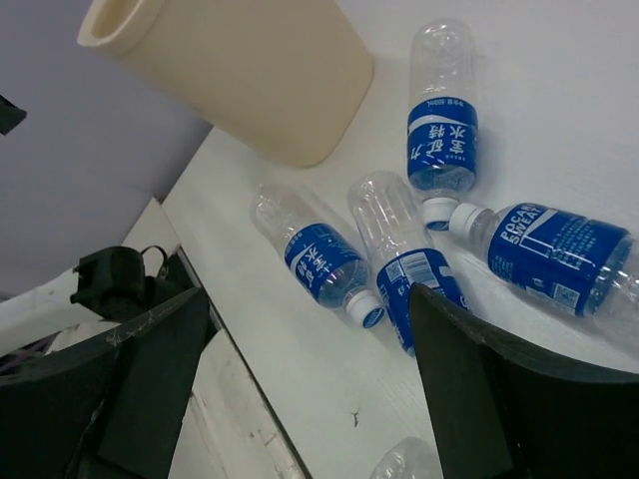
- bin in view: yes
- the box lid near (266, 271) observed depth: no box lid in view
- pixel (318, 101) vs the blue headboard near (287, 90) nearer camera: no blue headboard in this image
- further back: pixel (29, 452) or pixel (394, 75): pixel (394, 75)
